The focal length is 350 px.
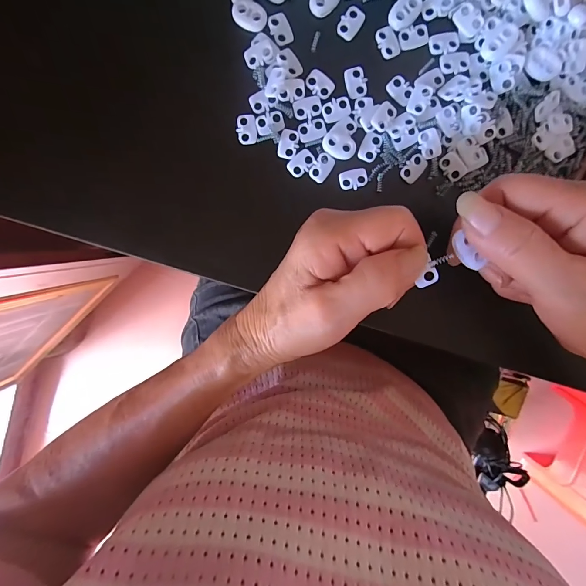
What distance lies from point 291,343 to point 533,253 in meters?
0.117

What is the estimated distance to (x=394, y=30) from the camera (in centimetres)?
22.0

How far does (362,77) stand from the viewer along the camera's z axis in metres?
0.225

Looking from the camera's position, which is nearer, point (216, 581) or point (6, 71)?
point (216, 581)

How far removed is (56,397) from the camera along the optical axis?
1114 millimetres

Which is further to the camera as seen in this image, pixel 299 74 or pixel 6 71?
pixel 6 71

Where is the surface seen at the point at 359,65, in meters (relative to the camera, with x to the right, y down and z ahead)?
(0.043, -0.149, 0.224)

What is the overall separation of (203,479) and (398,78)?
0.269m

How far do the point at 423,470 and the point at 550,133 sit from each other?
233 mm

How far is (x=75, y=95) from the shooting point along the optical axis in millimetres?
308

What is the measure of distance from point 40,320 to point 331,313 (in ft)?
2.612

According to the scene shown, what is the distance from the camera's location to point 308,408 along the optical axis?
265 millimetres

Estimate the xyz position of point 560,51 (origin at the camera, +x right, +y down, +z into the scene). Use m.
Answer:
(0.166, -0.150, 0.212)

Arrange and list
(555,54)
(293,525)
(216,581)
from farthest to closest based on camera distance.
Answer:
1. (555,54)
2. (293,525)
3. (216,581)

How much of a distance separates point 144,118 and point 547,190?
364 mm

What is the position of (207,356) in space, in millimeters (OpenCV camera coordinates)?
(-51, 38, 208)

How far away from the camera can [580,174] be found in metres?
0.225

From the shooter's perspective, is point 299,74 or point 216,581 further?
point 299,74

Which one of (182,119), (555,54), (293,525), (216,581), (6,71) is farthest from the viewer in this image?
(182,119)

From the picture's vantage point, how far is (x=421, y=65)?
223 mm

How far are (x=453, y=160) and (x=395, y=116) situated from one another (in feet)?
0.159

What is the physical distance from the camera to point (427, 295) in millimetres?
394

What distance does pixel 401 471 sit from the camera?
21.2 cm
